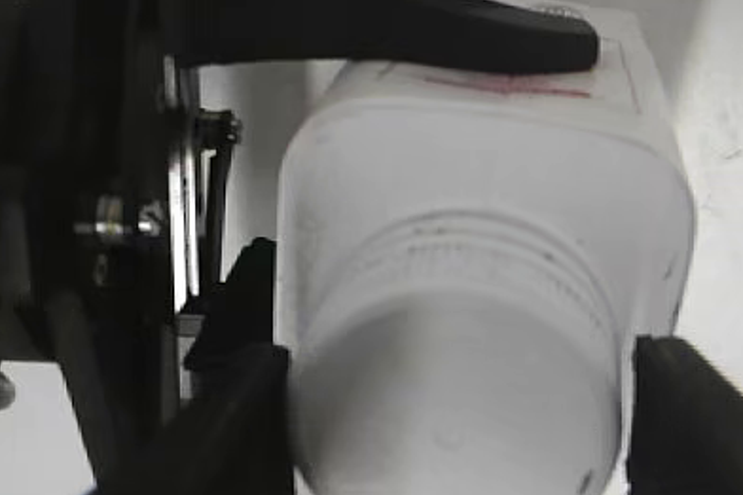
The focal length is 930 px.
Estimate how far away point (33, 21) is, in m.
0.14
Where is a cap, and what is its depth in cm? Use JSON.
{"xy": [453, 431], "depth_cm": 10.7}
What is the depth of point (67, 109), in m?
0.14
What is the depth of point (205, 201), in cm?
19.7
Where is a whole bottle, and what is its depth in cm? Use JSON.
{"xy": [488, 253], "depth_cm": 10.9}
